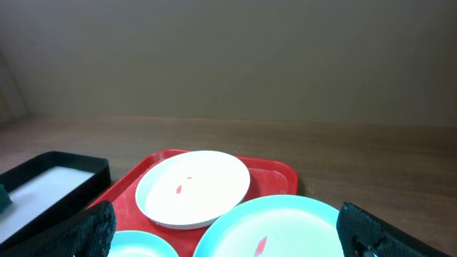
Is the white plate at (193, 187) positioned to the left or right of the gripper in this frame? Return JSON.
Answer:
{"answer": "left"}
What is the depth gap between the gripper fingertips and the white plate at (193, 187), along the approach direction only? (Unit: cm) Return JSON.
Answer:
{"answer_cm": 24.3}
